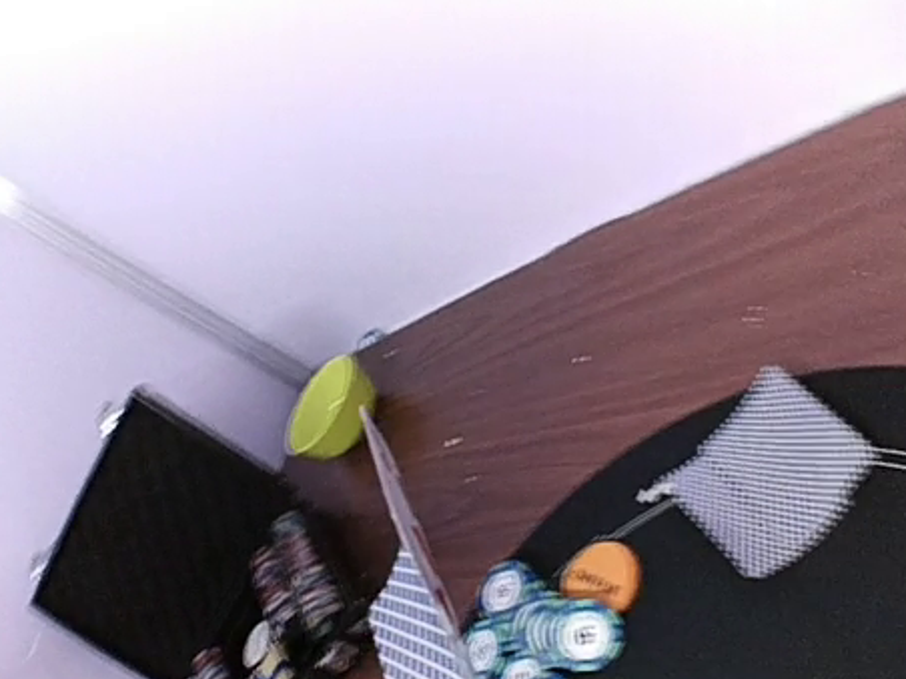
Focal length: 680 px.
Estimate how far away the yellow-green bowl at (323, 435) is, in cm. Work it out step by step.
Physical size ≈ 10.6 cm
Edge pixels: (311, 457), (356, 360)
Size in pixels = √((356 − 311)² + (457 − 360)²) = 107 px
Distance from the camera = focal length × physical size ÷ size in pixels = 680 × 10.6 ÷ 107 = 67.4 cm
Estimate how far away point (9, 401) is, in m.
0.67
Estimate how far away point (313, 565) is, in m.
0.57
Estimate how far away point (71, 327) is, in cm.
73.6
